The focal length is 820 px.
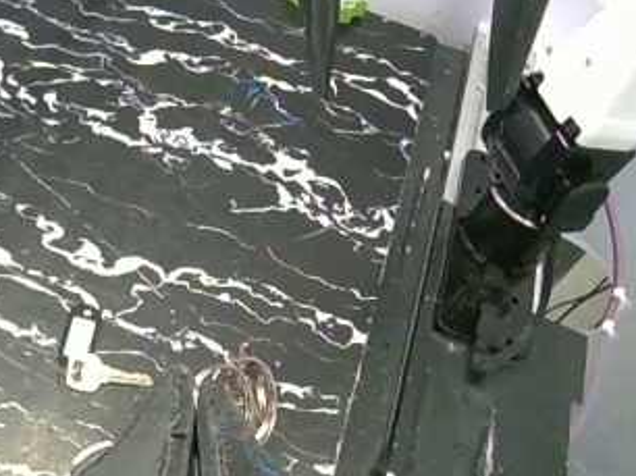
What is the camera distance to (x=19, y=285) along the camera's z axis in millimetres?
512

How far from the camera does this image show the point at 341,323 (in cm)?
57.6

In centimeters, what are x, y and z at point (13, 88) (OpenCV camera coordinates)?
(-23.8, -11.8, 62.2)

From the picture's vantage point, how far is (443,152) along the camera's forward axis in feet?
2.386

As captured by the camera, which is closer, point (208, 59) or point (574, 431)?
point (574, 431)

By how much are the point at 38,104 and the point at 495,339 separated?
1.265 feet

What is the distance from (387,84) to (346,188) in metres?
0.146

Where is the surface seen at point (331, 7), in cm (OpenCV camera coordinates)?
(0.3, -6.6, 24.4)

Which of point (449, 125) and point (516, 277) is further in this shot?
point (449, 125)

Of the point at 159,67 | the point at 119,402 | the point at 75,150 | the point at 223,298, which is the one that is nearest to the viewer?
the point at 119,402

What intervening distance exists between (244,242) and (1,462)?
23.7cm

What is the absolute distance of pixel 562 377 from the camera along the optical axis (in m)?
0.607

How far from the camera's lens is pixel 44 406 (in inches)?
18.35

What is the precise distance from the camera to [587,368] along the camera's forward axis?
24.38 inches

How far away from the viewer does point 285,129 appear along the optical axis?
68.2cm

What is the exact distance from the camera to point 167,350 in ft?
1.697

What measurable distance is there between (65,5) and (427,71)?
1.099 ft
